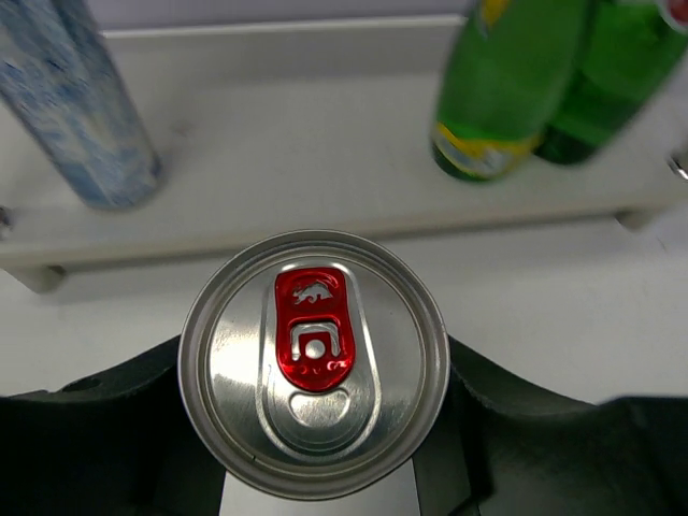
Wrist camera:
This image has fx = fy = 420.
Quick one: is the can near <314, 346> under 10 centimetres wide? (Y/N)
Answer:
Y.
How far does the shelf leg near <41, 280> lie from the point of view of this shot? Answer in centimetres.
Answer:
27.8 centimetres.
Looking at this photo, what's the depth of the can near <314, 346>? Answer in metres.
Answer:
0.081 metres.
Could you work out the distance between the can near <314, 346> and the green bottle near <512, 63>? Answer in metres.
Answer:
0.191 metres.
